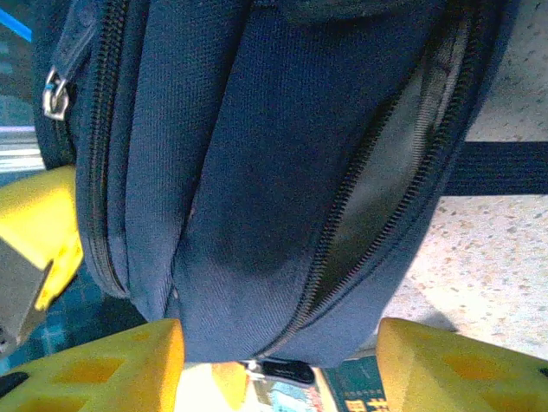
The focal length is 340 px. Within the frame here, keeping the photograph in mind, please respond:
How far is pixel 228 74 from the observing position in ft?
0.295

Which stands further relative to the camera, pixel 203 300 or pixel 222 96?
pixel 203 300

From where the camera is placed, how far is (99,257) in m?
0.125

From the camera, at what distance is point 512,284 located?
0.610 feet

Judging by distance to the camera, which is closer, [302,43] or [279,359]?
[302,43]

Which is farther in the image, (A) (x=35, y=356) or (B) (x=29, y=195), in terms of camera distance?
(A) (x=35, y=356)

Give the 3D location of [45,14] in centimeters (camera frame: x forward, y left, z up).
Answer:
(11.3, 7.6, 6.4)

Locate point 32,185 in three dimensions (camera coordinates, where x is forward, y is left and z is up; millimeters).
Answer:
(127, 92, 8)

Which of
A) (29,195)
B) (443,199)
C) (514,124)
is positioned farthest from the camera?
(443,199)

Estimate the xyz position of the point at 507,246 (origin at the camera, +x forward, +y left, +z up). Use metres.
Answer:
(0.185, -0.129, -0.023)

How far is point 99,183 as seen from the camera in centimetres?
11.0

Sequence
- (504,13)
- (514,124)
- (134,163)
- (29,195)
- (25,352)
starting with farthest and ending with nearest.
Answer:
1. (25,352)
2. (514,124)
3. (29,195)
4. (134,163)
5. (504,13)

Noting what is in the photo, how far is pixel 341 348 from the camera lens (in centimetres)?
16.6

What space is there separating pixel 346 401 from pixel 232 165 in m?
0.279

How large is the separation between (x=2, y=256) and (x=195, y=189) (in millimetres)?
79

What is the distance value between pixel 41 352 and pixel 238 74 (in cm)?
74.8

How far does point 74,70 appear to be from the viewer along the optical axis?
0.113 metres

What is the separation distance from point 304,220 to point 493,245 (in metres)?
0.148

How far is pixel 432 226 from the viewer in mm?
220

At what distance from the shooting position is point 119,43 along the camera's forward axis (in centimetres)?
9.3

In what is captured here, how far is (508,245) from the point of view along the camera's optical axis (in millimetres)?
185

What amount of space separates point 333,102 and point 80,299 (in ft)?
2.469

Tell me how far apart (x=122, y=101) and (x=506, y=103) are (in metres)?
0.183
